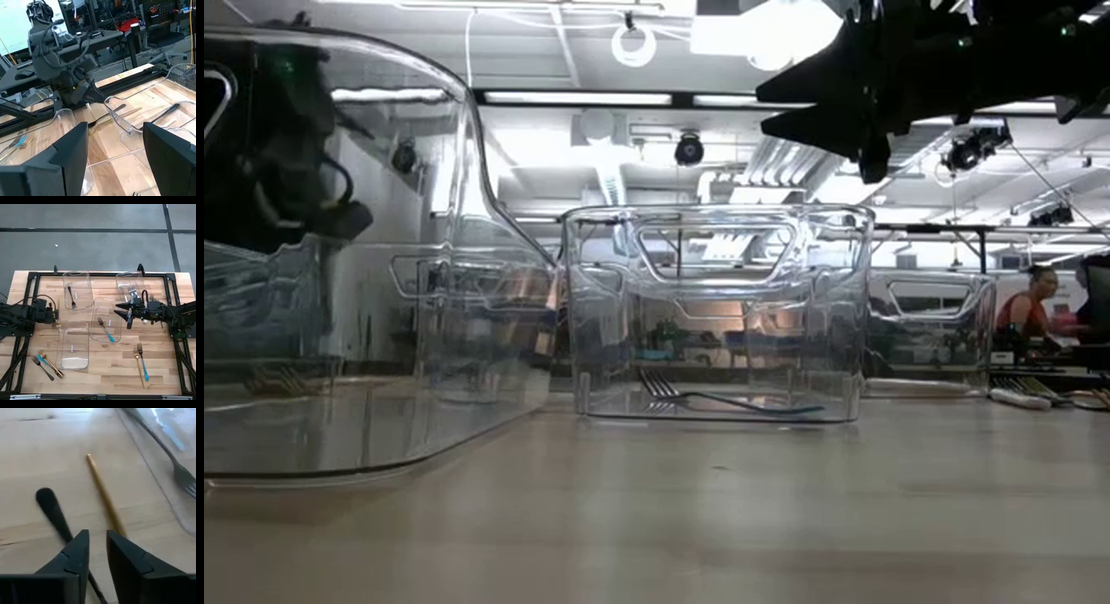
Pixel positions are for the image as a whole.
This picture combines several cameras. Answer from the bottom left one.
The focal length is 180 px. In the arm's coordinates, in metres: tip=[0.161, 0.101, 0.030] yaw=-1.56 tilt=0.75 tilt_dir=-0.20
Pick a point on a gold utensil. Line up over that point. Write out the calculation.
Gold utensil: pixel (105, 500)
Where the gripper would land: (84, 549)
Gap right in the image: about 0.020 m
Gap up in the image: about 0.047 m
Image right, in the arm's axes = (cos(yaw), sin(yaw)) = (cos(-1.56), sin(-1.56)) = (0.011, -1.000)
Image up, in the arm's axes = (-sin(yaw), cos(yaw)) = (1.000, 0.011)
Move = gap right * image right + gap up * image up = 0.020 * (0.011, -1.000) + 0.047 * (1.000, 0.011) = (0.047, -0.019) m
Target = tip + move = (0.161, 0.101) + (0.047, -0.019) = (0.208, 0.082) m
Distance to move = sqrt(0.047^2 + (-0.019)^2) = 0.051 m
Lined up already (within 0.02 m)? 0.051 >= 0.02, so no
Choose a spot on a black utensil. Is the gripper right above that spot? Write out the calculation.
Black utensil: pixel (54, 511)
Where the gripper would land: (84, 549)
Gap right in the image: about -0.029 m
Gap up in the image: about 0.033 m
Image right, in the arm's axes = (cos(yaw), sin(yaw)) = (cos(-1.56), sin(-1.56)) = (0.011, -1.000)
Image up, in the arm's axes = (-sin(yaw), cos(yaw)) = (1.000, 0.011)
Move = gap right * image right + gap up * image up = -0.029 * (0.011, -1.000) + 0.033 * (1.000, 0.011) = (0.033, 0.029) m
Target = tip + move = (0.161, 0.101) + (0.033, 0.029) = (0.194, 0.130) m
Distance to move = sqrt(0.033^2 + 0.029^2) = 0.044 m
Lined up (within 0.02 m)? 0.044 >= 0.02, so no
